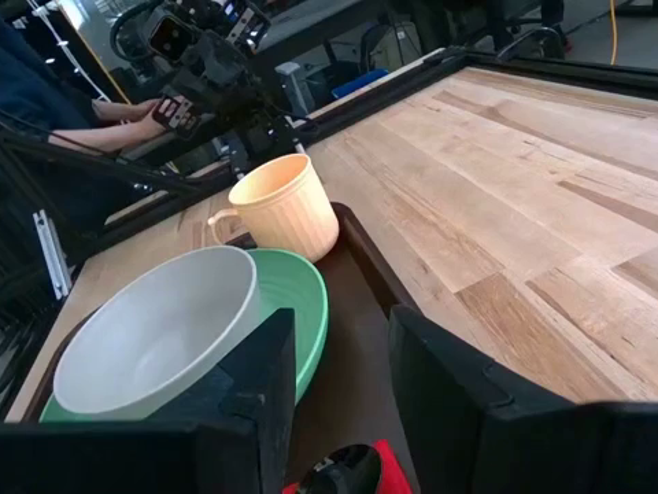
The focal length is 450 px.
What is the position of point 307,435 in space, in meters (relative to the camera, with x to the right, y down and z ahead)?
(-0.014, 0.121, 0.283)

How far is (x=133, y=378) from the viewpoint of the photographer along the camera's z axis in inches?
14.38

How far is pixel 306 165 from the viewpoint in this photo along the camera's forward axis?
0.402 meters

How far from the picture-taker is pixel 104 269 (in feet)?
2.151

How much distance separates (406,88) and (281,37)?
0.372m

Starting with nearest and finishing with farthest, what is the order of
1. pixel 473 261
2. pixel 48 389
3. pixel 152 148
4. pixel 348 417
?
pixel 348 417 < pixel 473 261 < pixel 48 389 < pixel 152 148

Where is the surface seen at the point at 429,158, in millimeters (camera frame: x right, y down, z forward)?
(118, -105, 535)

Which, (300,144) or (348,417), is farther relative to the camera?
(300,144)

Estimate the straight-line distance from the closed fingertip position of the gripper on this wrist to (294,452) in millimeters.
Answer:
202

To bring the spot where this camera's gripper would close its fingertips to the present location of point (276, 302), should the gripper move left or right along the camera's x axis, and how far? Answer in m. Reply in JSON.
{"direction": "left", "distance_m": 0.050}

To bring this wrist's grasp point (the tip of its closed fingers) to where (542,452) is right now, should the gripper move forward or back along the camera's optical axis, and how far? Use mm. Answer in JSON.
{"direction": "back", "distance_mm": 61}

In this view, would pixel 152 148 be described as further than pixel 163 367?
Yes

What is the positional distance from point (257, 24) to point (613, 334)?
1.562ft

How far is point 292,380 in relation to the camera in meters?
0.090

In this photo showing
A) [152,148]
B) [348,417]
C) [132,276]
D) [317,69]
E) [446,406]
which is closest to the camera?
[446,406]

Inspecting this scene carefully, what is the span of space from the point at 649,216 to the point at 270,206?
0.932 ft

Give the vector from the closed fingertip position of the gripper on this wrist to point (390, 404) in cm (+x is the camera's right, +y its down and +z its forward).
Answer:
(3.5, 8.0, 17.1)

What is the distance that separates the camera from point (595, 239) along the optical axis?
0.331 meters

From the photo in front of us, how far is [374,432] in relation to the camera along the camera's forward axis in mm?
268

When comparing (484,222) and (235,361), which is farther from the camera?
(484,222)

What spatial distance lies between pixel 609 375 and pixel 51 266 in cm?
70.9

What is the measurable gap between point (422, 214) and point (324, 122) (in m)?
0.377

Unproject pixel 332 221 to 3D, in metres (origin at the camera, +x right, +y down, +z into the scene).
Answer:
(0.002, -0.025, 0.431)

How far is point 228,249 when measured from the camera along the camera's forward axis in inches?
14.33

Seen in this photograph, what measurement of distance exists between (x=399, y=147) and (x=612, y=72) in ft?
0.793

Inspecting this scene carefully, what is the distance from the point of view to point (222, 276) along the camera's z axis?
14.68 inches

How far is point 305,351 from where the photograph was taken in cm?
30.4
